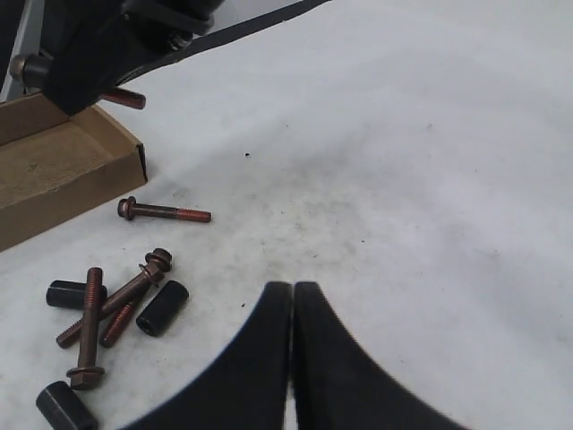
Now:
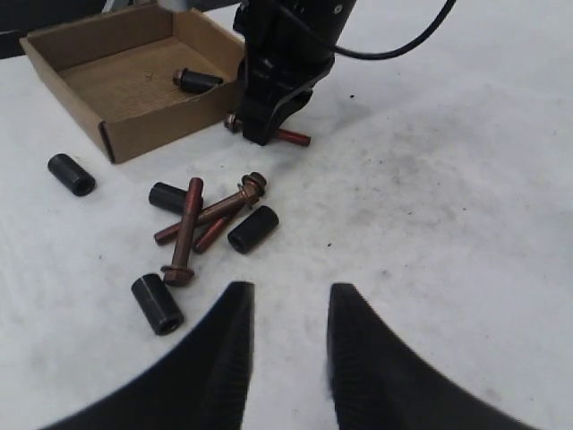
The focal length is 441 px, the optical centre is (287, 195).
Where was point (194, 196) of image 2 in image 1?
[94, 287]
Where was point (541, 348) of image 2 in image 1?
[451, 360]
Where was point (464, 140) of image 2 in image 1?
[354, 177]
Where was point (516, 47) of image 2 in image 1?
[386, 84]
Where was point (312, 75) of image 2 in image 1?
moved
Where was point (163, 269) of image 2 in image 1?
[69, 374]
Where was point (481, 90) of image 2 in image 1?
[362, 129]
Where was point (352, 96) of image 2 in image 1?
[247, 154]
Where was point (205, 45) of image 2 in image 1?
[92, 129]
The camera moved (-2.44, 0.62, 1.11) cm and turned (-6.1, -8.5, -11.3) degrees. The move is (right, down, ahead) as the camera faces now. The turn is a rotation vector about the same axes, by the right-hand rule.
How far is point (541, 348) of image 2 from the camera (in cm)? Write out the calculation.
In image 1: (451, 360)
Lens distortion: small
Corrected for the turn = (451, 360) rotated by (6.1, 8.5, 11.3) degrees = (489, 353)
Shift in x = 489 - 541 = -52 px
Pixels from centre = 489 - 287 = 202 px
Depth = (focal length * move right - pixels from centre * move ahead) / shift = (441 * (-2.44) - 202 * 1.11) / (-52) = (-1076.04 - 224.22) / (-52) = -1300.26 / (-52) = 25.0 cm
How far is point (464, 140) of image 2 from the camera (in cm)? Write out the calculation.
In image 1: (354, 177)
Lens distortion: small
Corrected for the turn = (354, 177) rotated by (6.1, 8.5, 11.3) degrees = (431, 149)
Shift in x = 431 - 464 = -33 px
Pixels from centre = 431 - 287 = 144 px
Depth = (focal length * move right - pixels from centre * move ahead) / shift = (441 * (-2.44) - 144 * 1.11) / (-33) = (-1076.04 - 159.84) / (-33) = -1235.88 / (-33) = 37.5 cm
